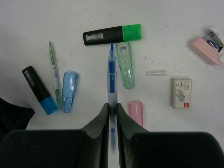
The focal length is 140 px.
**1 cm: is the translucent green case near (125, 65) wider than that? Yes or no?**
yes

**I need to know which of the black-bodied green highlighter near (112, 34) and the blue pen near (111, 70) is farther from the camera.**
The black-bodied green highlighter, I'd say.

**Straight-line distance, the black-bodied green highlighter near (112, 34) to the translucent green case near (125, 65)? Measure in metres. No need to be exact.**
Approximately 0.06 m.

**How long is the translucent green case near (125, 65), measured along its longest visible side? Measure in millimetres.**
My estimate is 85 mm.

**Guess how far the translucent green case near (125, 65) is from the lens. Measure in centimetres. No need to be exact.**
It's about 25 cm away.

